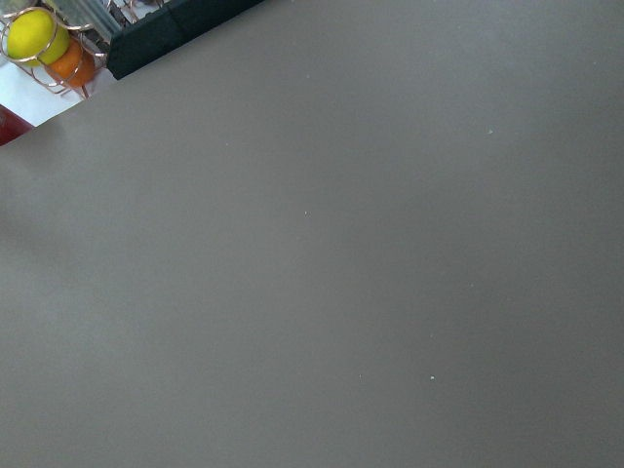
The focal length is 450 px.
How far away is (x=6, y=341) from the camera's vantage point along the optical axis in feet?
1.67

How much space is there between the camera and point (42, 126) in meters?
0.58

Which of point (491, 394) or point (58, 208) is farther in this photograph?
point (58, 208)

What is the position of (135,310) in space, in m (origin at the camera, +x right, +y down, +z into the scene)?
(-0.193, 0.080, 0.494)

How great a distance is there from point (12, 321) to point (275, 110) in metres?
0.39

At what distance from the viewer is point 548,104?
479mm

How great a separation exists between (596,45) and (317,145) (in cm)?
31.9

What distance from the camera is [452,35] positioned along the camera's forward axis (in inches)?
20.39

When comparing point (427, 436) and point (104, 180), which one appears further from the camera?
point (104, 180)

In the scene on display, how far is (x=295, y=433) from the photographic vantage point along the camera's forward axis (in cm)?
43.5

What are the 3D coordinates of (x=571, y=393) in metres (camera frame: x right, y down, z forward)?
(0.232, 0.141, 0.405)

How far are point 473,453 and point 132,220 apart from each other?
42.7 cm

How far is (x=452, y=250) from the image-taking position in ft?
1.49

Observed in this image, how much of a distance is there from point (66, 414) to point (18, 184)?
0.29 meters

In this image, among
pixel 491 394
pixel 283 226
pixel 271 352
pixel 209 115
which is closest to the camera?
pixel 491 394

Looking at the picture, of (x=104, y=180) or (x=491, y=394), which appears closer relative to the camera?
(x=491, y=394)

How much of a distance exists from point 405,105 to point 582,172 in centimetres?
19.3

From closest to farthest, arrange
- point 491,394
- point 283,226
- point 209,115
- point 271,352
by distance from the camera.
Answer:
1. point 491,394
2. point 271,352
3. point 283,226
4. point 209,115

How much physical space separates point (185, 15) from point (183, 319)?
367 millimetres

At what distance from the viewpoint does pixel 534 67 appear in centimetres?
49.1

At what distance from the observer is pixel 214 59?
1.840ft

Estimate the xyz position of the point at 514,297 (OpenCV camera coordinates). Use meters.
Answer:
(0.193, 0.059, 0.434)

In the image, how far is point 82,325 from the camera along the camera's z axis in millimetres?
500
